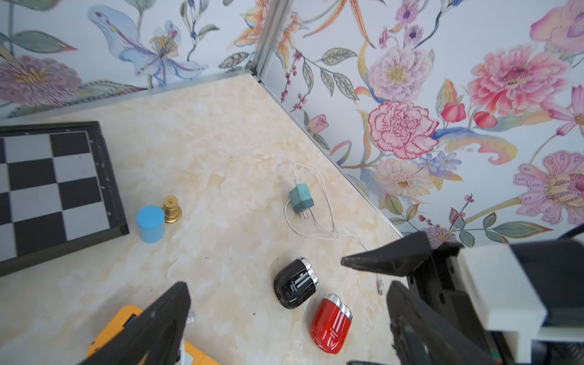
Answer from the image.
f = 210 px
Which is closer to your fingertips, the blue cylinder at pixel (151, 214) or the teal adapter at pixel (301, 196)?
A: the teal adapter
B: the blue cylinder
Answer: B
